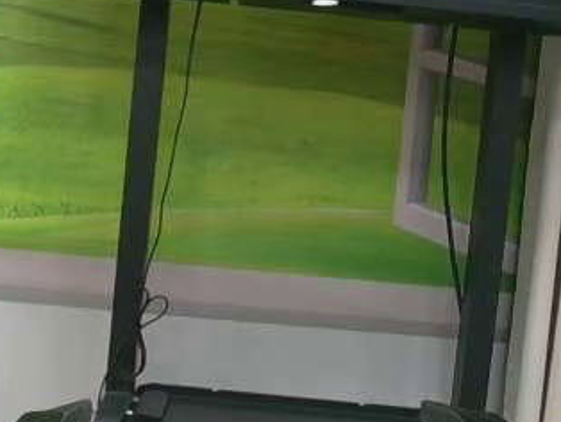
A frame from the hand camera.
Q1. How far from the camera would you say the surface at x=306, y=47 is, in cm?
A1. 115.2 centimeters

Q2. What is the distance between the surface at x=88, y=235 and the surface at x=519, y=317, measured point to point, in cm?
A2. 69.1 centimeters

Q3. How far does the camera sit from the surface at x=418, y=61, in cm?
A3. 117.6 centimeters

Q4. Estimate how far from the lens the surface at x=533, y=379 is. Report lengths in cm.
A4. 106.4 centimeters

Q5. What is the distance between the camera and the surface at x=558, y=74, in cm?
A5. 109.3 centimeters

Q6. What's the camera depth reading for the surface at x=88, y=235, in cm?
A6. 110.6 centimeters

Q7. please estimate depth for the surface at x=385, y=202
Report lengths in cm.
A7. 116.9 centimeters

